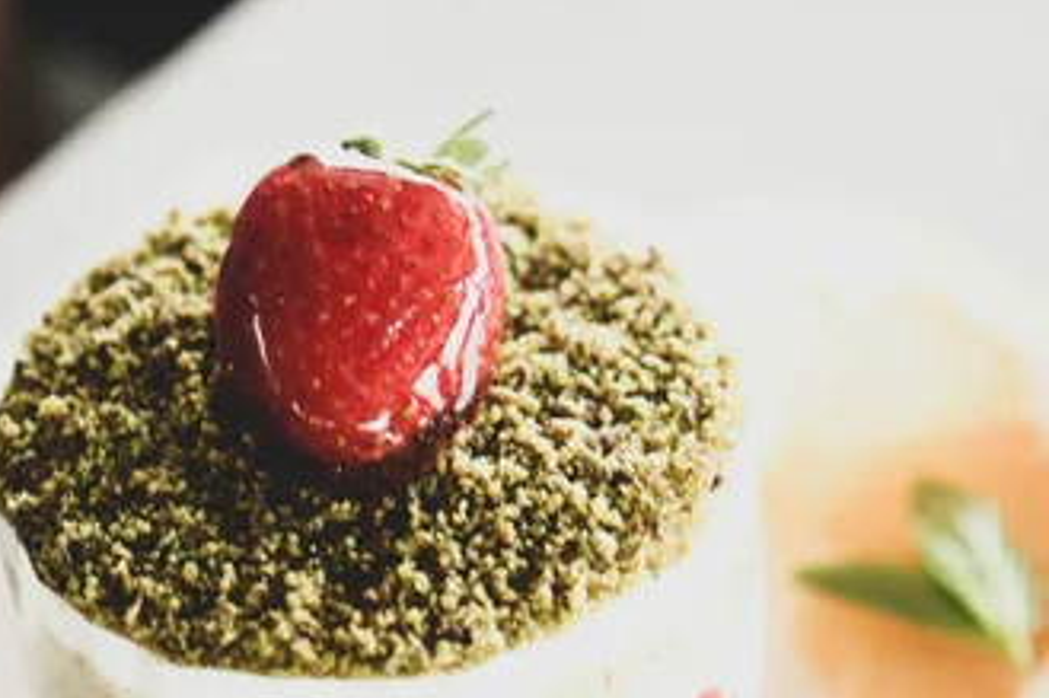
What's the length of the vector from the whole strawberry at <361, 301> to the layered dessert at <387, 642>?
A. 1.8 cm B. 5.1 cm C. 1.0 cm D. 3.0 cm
D
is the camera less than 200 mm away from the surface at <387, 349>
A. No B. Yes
A
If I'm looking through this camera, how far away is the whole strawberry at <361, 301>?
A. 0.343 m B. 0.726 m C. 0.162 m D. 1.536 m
A
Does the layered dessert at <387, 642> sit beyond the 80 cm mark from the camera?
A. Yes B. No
B
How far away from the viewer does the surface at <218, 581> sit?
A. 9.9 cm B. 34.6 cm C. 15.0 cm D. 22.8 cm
B
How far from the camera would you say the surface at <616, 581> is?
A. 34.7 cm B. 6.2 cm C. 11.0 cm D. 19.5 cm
A
